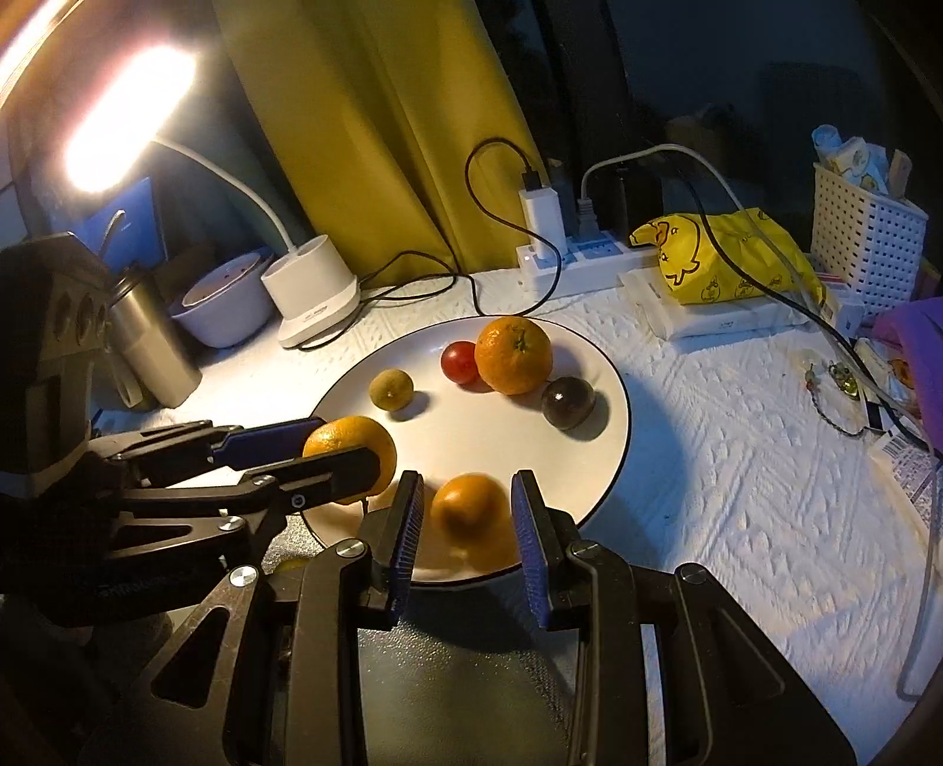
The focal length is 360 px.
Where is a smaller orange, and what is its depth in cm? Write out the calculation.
Pixel: (512, 349)
Endpoints: (513, 316), (513, 394)
Size in pixels = 394 − 316 = 78 px
Actual size ≈ 4.3 cm
Distance = focal length × actual size ÷ size in pixels = 360 × 4.3 ÷ 78 = 19.8 cm
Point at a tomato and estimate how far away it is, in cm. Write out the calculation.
Pixel: (460, 368)
Endpoints: (456, 342), (461, 384)
Size in pixels = √((461 − 456)² + (384 − 342)²) = 42 px
Actual size ≈ 2.6 cm
Distance = focal length × actual size ÷ size in pixels = 360 × 2.6 ÷ 42 = 22.3 cm
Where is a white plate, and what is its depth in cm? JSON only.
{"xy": [453, 429], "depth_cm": 20.7}
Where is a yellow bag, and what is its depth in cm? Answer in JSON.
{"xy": [695, 275], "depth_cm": 19.3}
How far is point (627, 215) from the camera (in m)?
0.253
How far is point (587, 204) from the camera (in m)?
0.284
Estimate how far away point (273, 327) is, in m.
0.401
